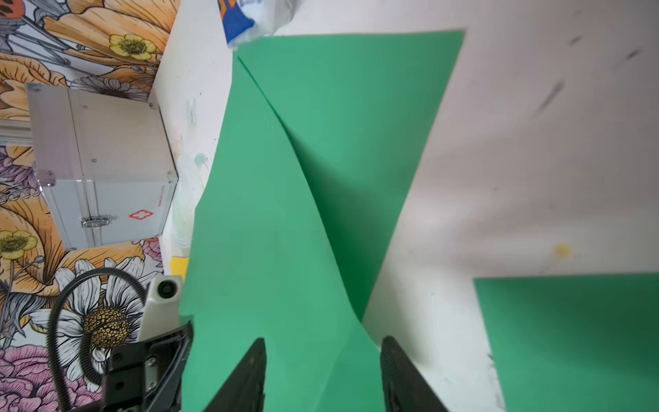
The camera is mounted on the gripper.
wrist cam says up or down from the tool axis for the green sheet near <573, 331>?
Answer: up
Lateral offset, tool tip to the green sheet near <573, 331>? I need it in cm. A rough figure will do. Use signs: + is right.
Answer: +9
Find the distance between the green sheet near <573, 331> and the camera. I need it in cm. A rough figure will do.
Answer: 9
